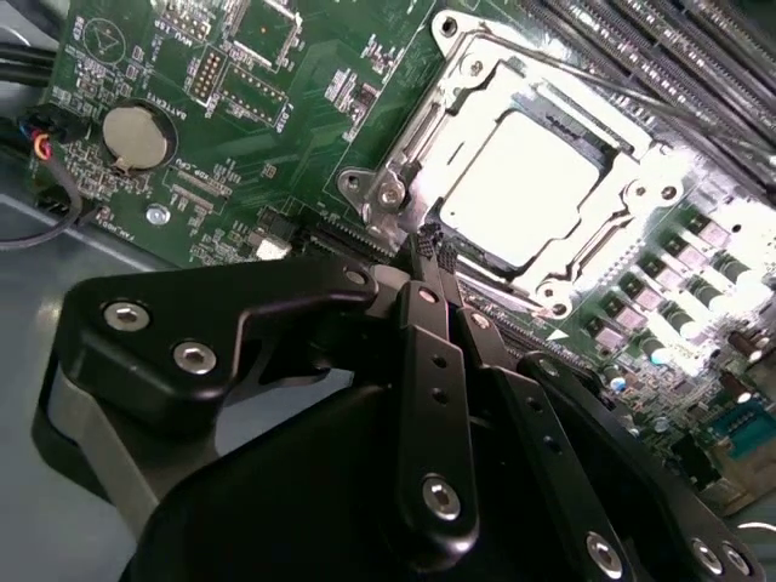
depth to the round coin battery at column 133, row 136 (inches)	5.9
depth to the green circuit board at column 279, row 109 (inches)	6.0
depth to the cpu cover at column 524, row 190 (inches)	6.2
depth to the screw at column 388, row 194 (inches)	6.3
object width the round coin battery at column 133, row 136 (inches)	0.9
